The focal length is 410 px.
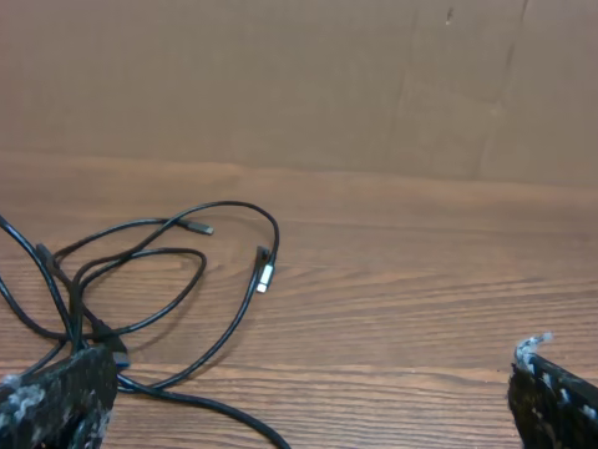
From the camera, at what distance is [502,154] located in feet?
2.013

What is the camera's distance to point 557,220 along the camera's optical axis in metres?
0.528

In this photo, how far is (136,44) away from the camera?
537 mm

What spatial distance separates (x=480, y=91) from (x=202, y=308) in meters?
0.485

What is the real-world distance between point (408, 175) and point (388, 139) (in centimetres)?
6.8

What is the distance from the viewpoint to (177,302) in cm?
33.1

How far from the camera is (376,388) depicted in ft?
0.937

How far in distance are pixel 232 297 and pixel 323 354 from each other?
98 millimetres

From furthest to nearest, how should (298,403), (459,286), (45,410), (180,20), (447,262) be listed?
(180,20) → (447,262) → (459,286) → (298,403) → (45,410)

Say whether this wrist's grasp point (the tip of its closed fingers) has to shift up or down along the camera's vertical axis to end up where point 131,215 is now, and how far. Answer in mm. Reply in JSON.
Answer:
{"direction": "up", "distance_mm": 45}

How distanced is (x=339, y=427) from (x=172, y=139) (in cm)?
47.4

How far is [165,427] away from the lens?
253mm

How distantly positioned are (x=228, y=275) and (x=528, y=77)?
0.501m

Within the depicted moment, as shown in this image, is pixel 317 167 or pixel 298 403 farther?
pixel 317 167

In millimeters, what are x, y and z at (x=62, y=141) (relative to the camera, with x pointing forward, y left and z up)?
(602, 342, 120)

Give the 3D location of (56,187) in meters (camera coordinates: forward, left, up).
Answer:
(0.514, 0.299, 0.045)

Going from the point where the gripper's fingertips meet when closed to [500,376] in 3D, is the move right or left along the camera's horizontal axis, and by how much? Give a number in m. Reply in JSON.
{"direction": "right", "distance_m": 0.150}

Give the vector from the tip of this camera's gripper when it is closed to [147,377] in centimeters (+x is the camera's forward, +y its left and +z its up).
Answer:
(18.8, 10.8, -7.1)

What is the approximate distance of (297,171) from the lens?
60.6 cm

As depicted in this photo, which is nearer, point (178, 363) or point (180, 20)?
point (178, 363)

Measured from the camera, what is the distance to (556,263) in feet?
1.427

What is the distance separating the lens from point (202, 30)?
0.529m

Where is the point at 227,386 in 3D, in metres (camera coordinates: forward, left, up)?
(0.281, 0.049, -0.111)

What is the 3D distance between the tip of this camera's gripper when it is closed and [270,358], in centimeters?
22.1

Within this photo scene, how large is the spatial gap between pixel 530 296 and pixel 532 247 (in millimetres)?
100

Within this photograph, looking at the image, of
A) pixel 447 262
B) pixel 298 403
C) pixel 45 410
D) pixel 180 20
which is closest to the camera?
pixel 45 410

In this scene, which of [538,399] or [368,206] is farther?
[368,206]
